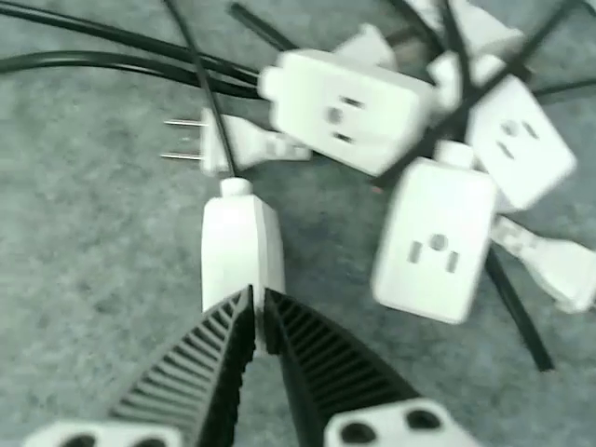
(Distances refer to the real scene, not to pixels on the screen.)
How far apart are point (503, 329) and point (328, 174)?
0.087 m

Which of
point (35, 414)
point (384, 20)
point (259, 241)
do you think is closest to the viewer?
point (259, 241)

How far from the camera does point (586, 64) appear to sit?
0.173 m

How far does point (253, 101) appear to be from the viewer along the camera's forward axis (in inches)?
6.57

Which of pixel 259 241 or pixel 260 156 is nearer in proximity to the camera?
pixel 259 241

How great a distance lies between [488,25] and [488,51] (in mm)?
11

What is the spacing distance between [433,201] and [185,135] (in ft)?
0.314

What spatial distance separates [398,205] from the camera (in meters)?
0.138

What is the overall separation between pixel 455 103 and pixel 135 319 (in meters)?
0.135

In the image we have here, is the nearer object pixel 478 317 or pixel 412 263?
pixel 412 263

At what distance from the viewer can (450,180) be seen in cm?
13.4

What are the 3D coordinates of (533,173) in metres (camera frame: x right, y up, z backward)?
(0.081, 0.017, -0.144)

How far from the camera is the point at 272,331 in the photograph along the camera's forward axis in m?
0.116

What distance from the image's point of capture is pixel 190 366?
0.296 feet

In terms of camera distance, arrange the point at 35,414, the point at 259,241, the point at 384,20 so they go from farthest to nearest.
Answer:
the point at 384,20
the point at 35,414
the point at 259,241

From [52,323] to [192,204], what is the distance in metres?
0.066

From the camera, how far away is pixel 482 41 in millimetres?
158

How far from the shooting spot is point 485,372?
0.154 meters

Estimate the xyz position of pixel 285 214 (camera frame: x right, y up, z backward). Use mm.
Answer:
(-4, 3, -161)

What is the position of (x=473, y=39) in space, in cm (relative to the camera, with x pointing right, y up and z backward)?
(6.6, 6.9, -15.9)

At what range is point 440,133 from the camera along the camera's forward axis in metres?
0.130

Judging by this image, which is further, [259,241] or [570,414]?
[570,414]

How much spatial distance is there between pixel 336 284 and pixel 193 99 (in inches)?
3.60
